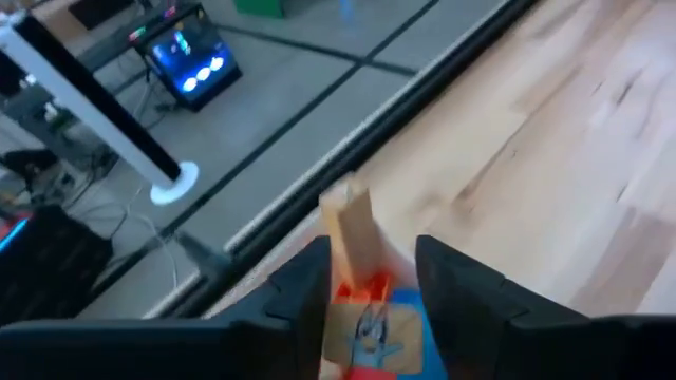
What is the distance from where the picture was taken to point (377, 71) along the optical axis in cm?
196.5

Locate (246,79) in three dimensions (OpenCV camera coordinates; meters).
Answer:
(-0.674, -0.807, 2.430)

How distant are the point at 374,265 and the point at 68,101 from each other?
1.748 m

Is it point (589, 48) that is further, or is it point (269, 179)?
point (269, 179)

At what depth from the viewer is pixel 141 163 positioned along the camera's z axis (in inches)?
68.76

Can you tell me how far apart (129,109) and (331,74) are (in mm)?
1728

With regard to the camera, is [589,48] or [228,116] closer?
[589,48]

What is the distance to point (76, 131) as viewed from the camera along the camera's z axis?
2619 millimetres

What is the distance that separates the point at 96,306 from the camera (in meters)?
1.540

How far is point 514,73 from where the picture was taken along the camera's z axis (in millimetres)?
354

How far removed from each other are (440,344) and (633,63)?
0.367 meters

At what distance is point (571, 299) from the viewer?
0.209 meters

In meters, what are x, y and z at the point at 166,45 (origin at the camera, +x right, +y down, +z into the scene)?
(-1.129, -0.950, 2.189)

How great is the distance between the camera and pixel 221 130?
2.111 m

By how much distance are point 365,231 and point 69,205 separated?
2.656m

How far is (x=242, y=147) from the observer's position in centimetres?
192.2

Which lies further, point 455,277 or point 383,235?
point 383,235

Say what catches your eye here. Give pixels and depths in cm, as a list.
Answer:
- tan bar [349, 226]: 18.3 cm
